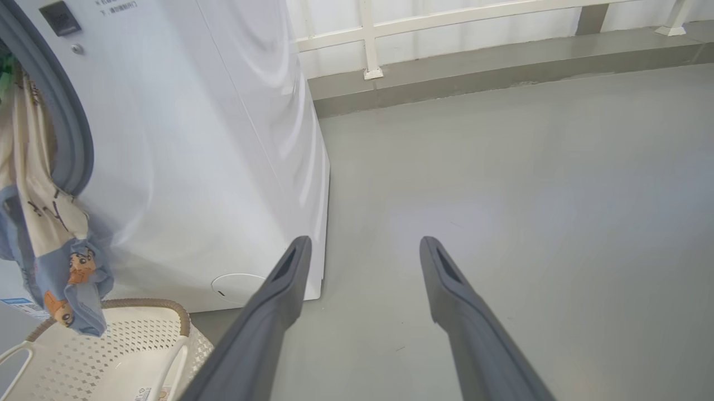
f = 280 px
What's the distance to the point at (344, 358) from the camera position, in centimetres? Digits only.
39.1
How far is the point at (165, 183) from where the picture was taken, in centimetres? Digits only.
26.6
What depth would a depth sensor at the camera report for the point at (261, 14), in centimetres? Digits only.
34.1
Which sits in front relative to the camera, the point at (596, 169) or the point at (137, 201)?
point at (137, 201)
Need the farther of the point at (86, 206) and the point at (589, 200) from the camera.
point at (589, 200)
